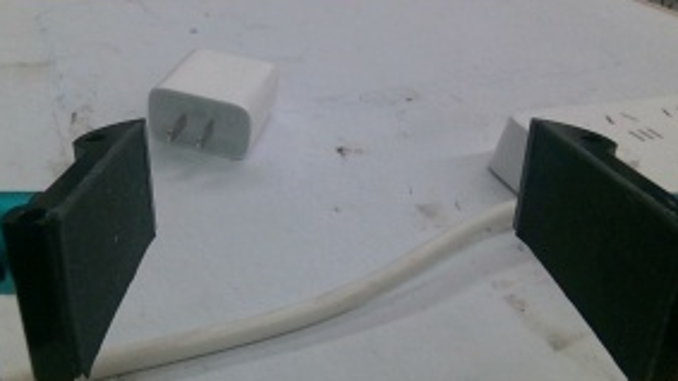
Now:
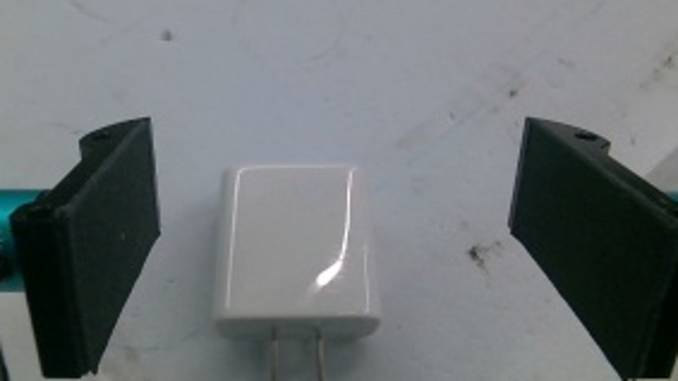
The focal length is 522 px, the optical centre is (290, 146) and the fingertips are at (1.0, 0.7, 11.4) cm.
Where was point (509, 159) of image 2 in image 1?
[389, 122]
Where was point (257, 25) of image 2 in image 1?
[253, 39]
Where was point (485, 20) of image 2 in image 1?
[408, 70]
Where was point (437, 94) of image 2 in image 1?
[355, 88]
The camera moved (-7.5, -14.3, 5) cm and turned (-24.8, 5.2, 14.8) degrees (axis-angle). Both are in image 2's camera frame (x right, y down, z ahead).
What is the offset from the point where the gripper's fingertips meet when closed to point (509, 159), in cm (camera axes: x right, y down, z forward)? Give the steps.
Match in image 1: (389, 122)
Lens distortion: small
With the camera's turn undone = (389, 122) rotated by (24.8, -5.2, -14.8) degrees = (308, -143)
Shift in y = -143 - 159 = -302 px
Pixels from centre = -143 - 146 = -289 px
Depth = (focal length * move down - pixels from centre * move ahead) / shift = (522 * (-14.3) - (-289) * 5) / (-302) = (-7464.6 - (-1445)) / (-302) = -6019.6 / (-302) = 19.9 cm
Right of the camera = (x - centre x) * depth / focal length = (509 - 290) * 19.9 / 522 = 8.3 cm
Down from the camera = (y - centre y) * depth / focal length = (159 - 146) * 19.9 / 522 = 0.5 cm
From the fingertips = (right, down, depth) - fingertips = (8.3, 0.5, 19.9) - (1.0, 0.7, 11.4) = (7.3, -0.2, 8.5) cm
Between the fingers? no
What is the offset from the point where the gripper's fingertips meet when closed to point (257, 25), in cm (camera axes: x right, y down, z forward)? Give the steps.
Match in image 1: (253, 39)
Lens distortion: small
With the camera's turn undone = (253, 39) rotated by (24.8, -5.2, -14.8) degrees = (126, -215)
Shift in y = -215 - 25 = -240 px
Pixels from centre = -215 - 146 = -361 px
Depth = (focal length * move down - pixels from centre * move ahead) / shift = (522 * (-14.3) - (-361) * 5) / (-240) = (-7464.6 - (-1805)) / (-240) = -5659.6 / (-240) = 23.6 cm
Right of the camera = (x - centre x) * depth / focal length = (257 - 290) * 23.6 / 522 = -1.5 cm
Down from the camera = (y - centre y) * depth / focal length = (25 - 146) * 23.6 / 522 = -5.5 cm
From the fingertips = (right, down, depth) - fingertips = (-1.5, -5.5, 23.6) - (1.0, 0.7, 11.4) = (-2.5, -6.2, 12.2) cm
Between the fingers? no
